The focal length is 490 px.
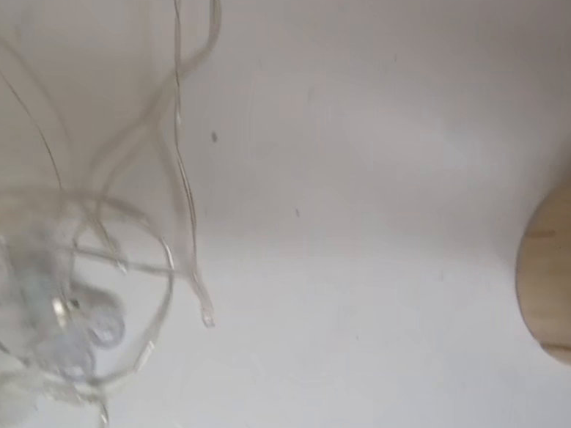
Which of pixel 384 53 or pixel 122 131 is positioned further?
pixel 384 53

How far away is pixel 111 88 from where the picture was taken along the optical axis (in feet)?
0.707

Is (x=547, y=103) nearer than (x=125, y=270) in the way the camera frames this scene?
No

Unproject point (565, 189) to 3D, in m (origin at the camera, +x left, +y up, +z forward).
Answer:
(-0.141, 0.009, 0.295)

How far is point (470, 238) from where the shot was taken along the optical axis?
10.93 inches

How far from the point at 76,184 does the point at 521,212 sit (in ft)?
0.749

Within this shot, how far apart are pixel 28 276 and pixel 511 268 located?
0.243 meters

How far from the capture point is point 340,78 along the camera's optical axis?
258 millimetres

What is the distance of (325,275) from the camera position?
24.6 centimetres

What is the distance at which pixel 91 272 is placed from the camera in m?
0.204

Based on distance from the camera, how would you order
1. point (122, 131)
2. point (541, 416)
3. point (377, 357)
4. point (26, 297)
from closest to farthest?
1. point (26, 297)
2. point (122, 131)
3. point (377, 357)
4. point (541, 416)

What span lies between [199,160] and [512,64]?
0.574ft

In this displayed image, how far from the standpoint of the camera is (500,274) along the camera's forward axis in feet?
0.927

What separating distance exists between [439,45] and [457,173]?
0.200 feet

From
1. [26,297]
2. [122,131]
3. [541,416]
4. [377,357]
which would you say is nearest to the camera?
[26,297]

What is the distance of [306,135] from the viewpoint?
0.815 feet

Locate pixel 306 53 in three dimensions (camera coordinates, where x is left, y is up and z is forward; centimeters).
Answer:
(-0.7, 7.1, 25.2)

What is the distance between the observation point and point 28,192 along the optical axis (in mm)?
197

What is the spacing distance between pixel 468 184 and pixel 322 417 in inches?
5.30

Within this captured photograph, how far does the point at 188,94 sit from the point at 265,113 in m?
0.038

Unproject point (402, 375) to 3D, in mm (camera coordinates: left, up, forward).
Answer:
(-56, -77, 256)

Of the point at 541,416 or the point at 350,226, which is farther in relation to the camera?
the point at 541,416

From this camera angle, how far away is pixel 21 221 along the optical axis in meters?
0.195
